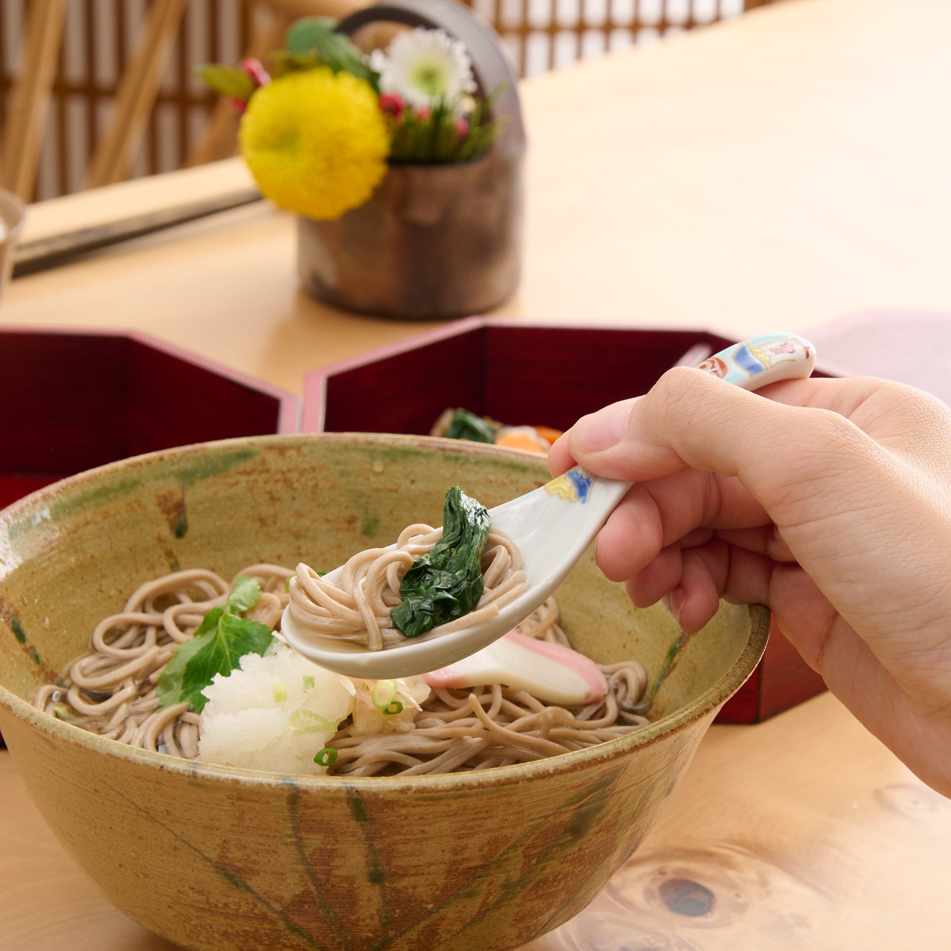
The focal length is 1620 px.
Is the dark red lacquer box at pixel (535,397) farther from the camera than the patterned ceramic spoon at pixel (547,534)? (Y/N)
Y

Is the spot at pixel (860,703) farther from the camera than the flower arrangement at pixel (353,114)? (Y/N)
N

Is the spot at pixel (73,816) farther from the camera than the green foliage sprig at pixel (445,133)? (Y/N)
N

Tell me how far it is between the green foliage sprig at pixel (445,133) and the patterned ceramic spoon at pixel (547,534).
26.9 cm

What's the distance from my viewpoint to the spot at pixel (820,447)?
33.7 cm

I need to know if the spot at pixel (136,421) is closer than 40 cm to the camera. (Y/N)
N

